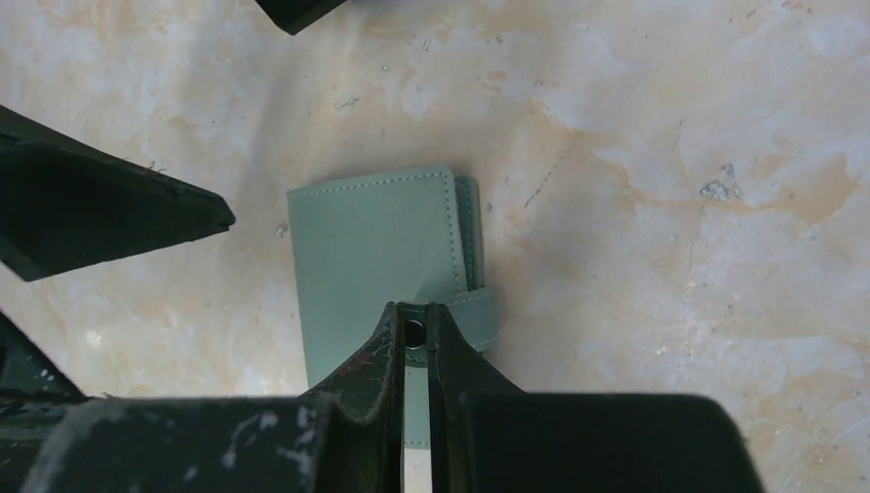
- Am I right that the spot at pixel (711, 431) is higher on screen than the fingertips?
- no
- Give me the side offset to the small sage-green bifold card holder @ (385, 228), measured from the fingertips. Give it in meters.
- left: 0.015 meters
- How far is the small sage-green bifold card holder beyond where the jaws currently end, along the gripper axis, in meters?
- about 0.035 meters
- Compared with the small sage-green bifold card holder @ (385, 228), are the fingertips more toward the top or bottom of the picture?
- bottom
